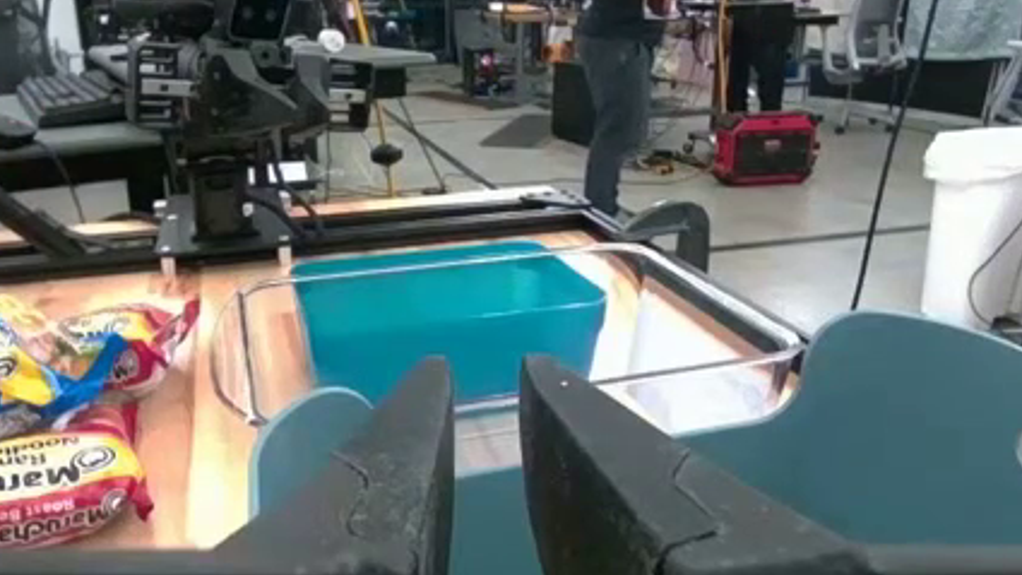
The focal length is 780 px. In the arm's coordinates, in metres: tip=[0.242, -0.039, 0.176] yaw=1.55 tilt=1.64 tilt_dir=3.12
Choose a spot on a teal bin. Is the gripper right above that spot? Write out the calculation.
Teal bin: pixel (491, 313)
Spot straight below the gripper: below the picture
Gap right in the picture: about 0.029 m
Gap up in the picture: about 0.336 m
Picture right, in the arm's axes = (cos(yaw), sin(yaw)) = (cos(1.55), sin(1.55)) = (0.021, 1.000)
Picture up, in the arm's axes = (-sin(yaw), cos(yaw)) = (-1.000, 0.021)
Move = gap right * picture right + gap up * picture up = 0.029 * (0.021, 1.000) + 0.336 * (-1.000, 0.021) = (-0.335, 0.036) m
Goal = tip + move = (0.242, -0.039) + (-0.335, 0.036) = (-0.093, -0.003) m
Length of the move = sqrt((-0.335)^2 + 0.036^2) = 0.337 m
Lined up (within 0.02 m)? 0.337 >= 0.02, so no
